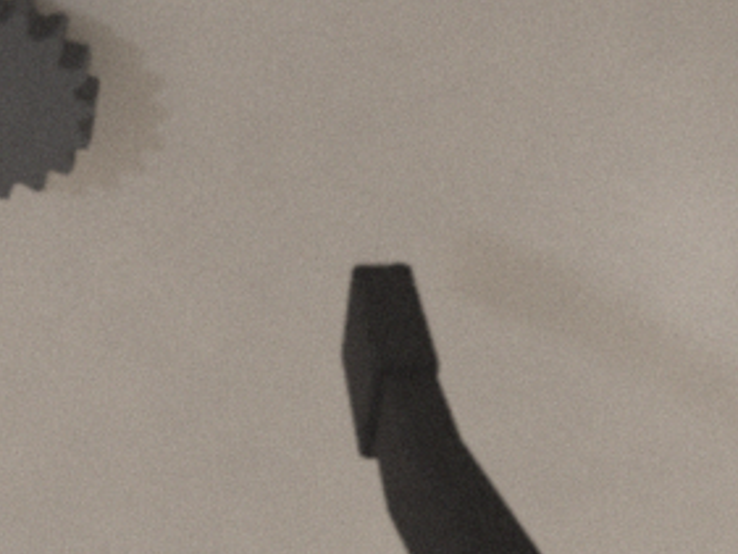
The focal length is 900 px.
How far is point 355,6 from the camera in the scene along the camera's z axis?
0.181m

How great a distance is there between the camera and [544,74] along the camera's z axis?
7.83 inches

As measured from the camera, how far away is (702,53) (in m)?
0.202

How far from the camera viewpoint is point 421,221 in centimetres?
22.1

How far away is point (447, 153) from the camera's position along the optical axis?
0.209 m

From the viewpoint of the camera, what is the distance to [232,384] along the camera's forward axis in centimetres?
25.1

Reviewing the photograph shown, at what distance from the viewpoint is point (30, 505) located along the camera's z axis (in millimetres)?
277
